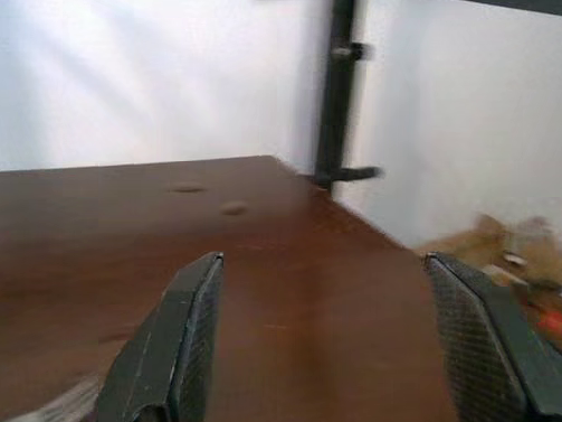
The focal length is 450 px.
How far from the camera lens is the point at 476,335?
3.33 inches

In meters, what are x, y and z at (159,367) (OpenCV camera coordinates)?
(-0.020, 0.025, 0.073)

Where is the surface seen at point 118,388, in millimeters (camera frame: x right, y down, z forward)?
(-25, 28, 71)

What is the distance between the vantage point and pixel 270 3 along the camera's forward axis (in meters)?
0.836

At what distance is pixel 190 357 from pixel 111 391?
0.013m

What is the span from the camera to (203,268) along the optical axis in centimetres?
9.9

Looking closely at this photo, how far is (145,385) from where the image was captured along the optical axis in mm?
70

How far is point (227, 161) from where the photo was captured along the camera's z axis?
0.740 m

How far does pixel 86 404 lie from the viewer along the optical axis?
0.834 ft

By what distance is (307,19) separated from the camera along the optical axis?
34.53 inches

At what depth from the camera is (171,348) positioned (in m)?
0.076

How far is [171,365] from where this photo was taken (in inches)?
2.87

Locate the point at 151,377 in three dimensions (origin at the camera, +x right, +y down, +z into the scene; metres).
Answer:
(-0.020, 0.026, 0.071)
